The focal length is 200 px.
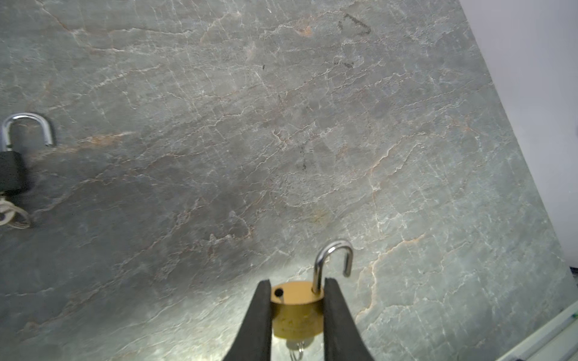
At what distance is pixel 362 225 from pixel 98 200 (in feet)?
0.79

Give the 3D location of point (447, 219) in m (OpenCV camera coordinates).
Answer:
(0.189, 0.048, 0.247)

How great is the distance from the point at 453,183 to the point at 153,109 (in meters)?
0.35

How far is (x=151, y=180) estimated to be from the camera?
17.6 centimetres

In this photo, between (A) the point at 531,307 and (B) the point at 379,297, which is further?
(A) the point at 531,307

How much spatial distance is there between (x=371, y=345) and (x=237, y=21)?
1.143 feet

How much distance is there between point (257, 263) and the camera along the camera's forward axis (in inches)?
7.22

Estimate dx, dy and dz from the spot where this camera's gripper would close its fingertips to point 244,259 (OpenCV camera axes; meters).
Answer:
(-0.042, 0.017, 0.087)

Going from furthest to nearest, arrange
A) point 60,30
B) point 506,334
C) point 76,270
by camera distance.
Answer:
point 506,334
point 60,30
point 76,270

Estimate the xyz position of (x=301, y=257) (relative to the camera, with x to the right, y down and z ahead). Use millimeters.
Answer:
(8, 72, 194)

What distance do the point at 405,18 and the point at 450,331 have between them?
0.39 metres

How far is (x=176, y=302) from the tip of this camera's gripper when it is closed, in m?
0.12

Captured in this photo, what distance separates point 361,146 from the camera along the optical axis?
0.24 m

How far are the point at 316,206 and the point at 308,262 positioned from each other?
51 mm

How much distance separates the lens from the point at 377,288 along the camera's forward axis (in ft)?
0.68

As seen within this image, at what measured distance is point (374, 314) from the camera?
7.89 inches

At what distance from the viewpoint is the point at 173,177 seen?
0.18m

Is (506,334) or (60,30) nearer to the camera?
(60,30)

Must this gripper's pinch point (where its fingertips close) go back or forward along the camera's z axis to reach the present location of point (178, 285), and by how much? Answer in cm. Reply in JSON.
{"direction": "forward", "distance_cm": 7.1}

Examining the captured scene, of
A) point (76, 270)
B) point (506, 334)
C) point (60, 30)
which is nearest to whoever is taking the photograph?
point (76, 270)

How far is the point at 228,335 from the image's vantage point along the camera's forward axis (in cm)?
16.7

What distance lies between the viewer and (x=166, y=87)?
7.71 inches

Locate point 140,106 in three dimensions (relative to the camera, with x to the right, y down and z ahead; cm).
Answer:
(-14.1, -6.2, 18.6)

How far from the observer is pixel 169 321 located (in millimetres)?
159

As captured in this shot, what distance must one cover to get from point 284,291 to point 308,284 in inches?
0.45

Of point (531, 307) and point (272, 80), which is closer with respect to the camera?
point (272, 80)

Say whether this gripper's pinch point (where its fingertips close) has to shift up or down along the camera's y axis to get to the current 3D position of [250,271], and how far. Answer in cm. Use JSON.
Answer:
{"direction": "down", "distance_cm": 2.7}
